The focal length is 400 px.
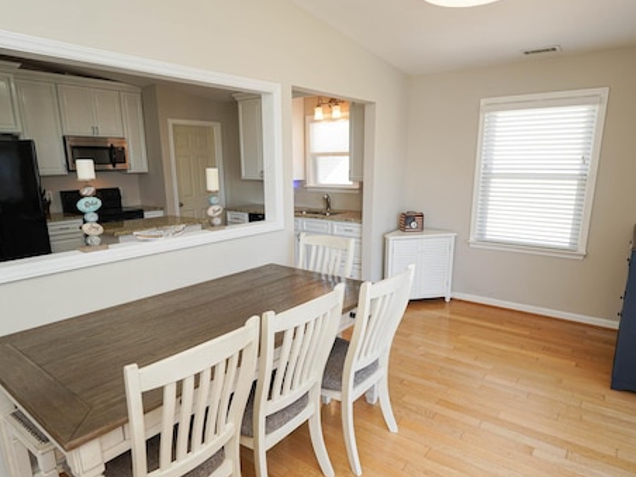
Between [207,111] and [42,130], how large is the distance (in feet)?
6.84

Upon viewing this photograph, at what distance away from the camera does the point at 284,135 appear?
10.1 feet

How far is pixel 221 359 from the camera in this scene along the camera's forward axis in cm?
122

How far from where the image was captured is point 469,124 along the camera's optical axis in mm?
4181

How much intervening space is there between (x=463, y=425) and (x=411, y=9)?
2.80m

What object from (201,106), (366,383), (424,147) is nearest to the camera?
(366,383)

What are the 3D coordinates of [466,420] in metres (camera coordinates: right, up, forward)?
(0.91, -1.11, 2.38)

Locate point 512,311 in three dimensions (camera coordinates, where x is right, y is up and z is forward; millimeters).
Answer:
(2034, -770, 4125)

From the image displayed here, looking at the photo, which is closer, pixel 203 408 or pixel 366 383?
pixel 203 408

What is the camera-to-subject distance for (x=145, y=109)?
5292 mm

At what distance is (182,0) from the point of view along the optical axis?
2.37 metres

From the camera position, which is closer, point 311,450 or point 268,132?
point 311,450

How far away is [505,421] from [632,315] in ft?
3.61

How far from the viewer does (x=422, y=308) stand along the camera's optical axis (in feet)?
13.9

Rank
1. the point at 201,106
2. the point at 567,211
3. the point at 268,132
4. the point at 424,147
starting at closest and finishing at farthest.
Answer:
the point at 268,132, the point at 567,211, the point at 424,147, the point at 201,106

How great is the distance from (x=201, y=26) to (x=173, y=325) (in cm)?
175

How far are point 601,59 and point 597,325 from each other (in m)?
2.36

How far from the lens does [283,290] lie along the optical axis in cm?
237

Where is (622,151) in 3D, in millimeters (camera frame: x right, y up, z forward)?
(2620, 741, 3461)

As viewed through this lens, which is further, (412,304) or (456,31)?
(412,304)

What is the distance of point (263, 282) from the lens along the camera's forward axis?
2.56 metres

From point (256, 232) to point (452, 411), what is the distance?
5.87 feet

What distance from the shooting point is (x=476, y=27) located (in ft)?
10.2
